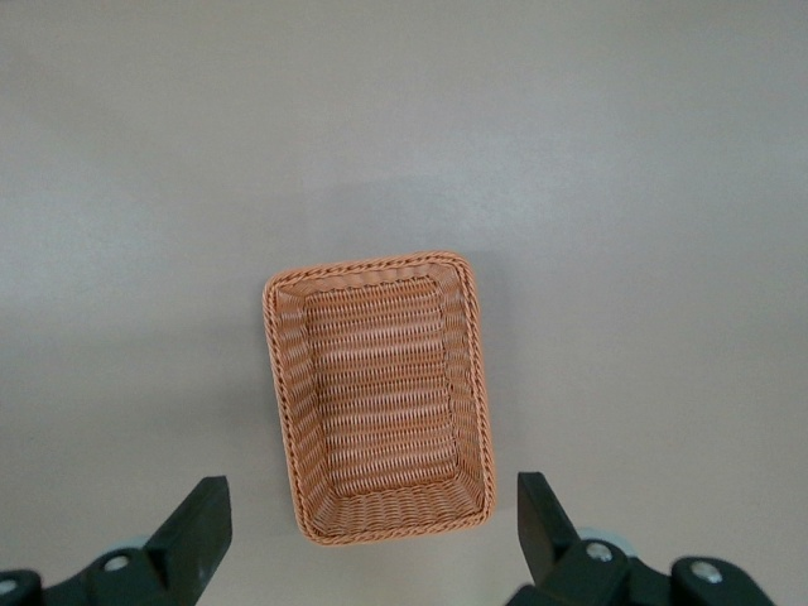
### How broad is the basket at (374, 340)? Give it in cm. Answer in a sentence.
In reality, the basket at (374, 340) is 24.2 cm wide.

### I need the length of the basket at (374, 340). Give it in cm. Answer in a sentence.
Physically, the basket at (374, 340) is about 33.9 cm in length.

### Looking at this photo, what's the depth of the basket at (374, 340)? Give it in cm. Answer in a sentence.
The basket at (374, 340) sits 62.4 cm from the camera.

